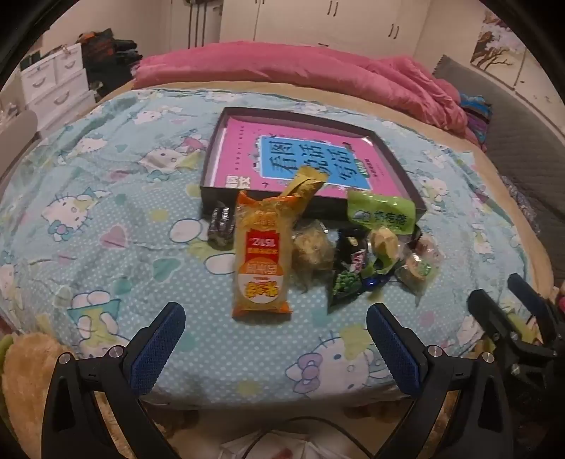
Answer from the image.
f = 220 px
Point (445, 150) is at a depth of 51 cm.
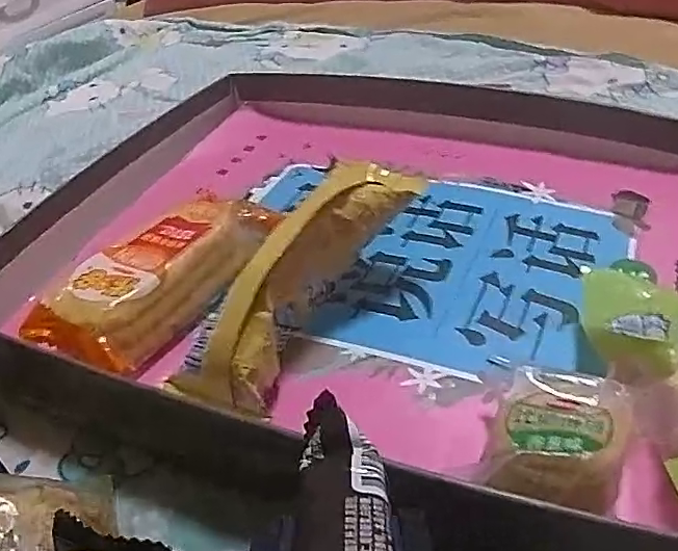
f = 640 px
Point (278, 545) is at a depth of 10 cm.
